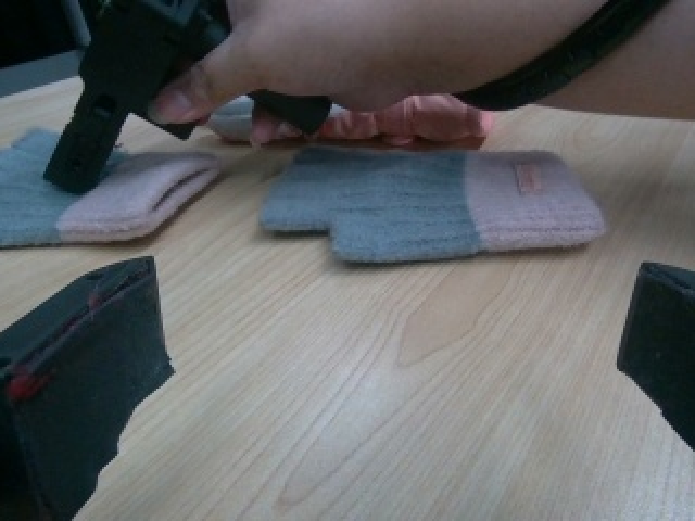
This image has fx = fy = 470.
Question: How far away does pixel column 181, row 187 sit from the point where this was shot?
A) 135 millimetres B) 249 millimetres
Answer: B)

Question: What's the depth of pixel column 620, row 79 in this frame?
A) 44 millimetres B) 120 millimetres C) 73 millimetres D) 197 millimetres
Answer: D)

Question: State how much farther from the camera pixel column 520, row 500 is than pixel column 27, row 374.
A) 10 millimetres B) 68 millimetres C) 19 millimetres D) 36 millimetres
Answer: B)

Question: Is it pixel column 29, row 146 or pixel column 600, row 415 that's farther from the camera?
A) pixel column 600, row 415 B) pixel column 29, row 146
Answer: B)

